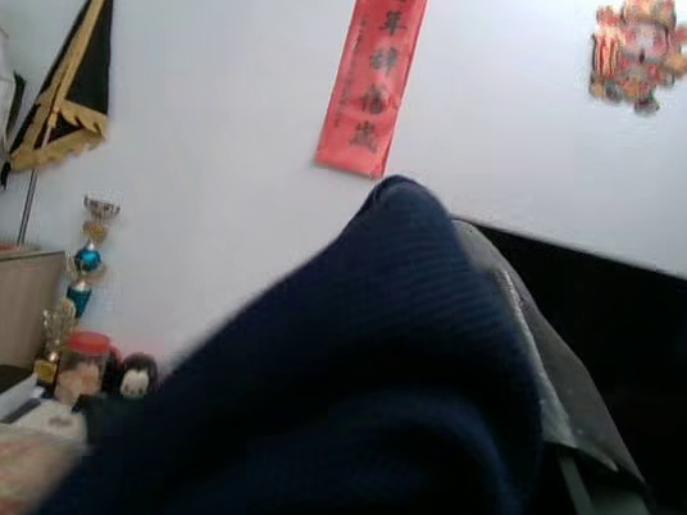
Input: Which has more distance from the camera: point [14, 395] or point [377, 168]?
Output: point [377, 168]
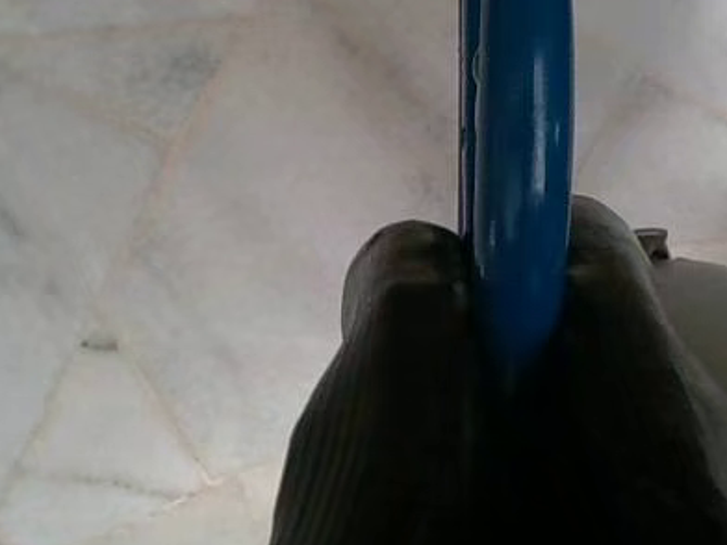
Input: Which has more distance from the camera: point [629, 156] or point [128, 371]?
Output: point [128, 371]
